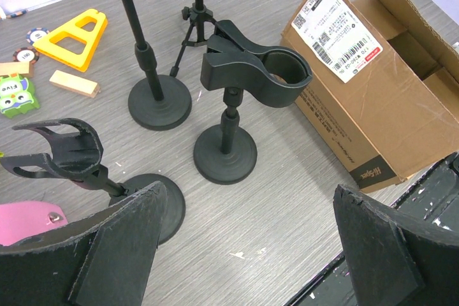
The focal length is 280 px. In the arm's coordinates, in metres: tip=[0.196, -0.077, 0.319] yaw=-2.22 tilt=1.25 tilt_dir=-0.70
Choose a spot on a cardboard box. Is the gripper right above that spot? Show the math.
Cardboard box: at (393, 100)
Where the gripper would land: (225, 236)
Gap right in the image ≈ 0.204 m
Gap up in the image ≈ 0.159 m
Image right, in the arm's axes = (cos(yaw), sin(yaw)) = (cos(-2.22), sin(-2.22)) = (-0.605, -0.797)
Image up, in the arm's axes = (-sin(yaw), cos(yaw)) = (0.797, -0.605)
Move = gap right * image right + gap up * image up = 0.204 * (-0.605, -0.797) + 0.159 * (0.797, -0.605) = (0.003, -0.259) m
New position = tip + move = (0.196, -0.077) + (0.003, -0.259) = (0.199, -0.336) m
Distance to move = sqrt(0.003^2 + (-0.259)^2) = 0.259 m
Lined up (within 0.02 m)? 0.259 >= 0.02, so no
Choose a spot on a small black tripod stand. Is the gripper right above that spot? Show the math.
Small black tripod stand: at (199, 15)
Where the gripper would land: (225, 236)
Gap right in the image ≈ -0.063 m
Gap up in the image ≈ 0.363 m
Image right, in the arm's axes = (cos(yaw), sin(yaw)) = (cos(-2.22), sin(-2.22)) = (-0.605, -0.797)
Image up, in the arm's axes = (-sin(yaw), cos(yaw)) = (0.797, -0.605)
Move = gap right * image right + gap up * image up = -0.063 * (-0.605, -0.797) + 0.363 * (0.797, -0.605) = (0.327, -0.169) m
New position = tip + move = (0.196, -0.077) + (0.327, -0.169) = (0.523, -0.246) m
Distance to move = sqrt(0.327^2 + (-0.169)^2) = 0.368 m
Lined up (within 0.02 m)? 0.368 >= 0.02, so no
